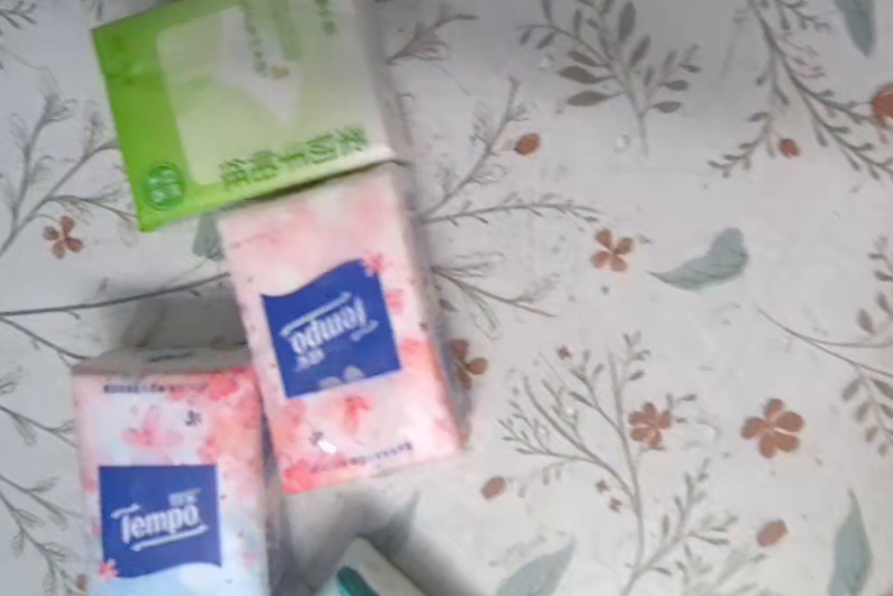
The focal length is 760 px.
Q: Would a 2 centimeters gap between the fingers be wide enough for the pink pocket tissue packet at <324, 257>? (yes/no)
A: No.
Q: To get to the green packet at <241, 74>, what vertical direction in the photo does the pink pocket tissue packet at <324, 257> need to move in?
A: Up.
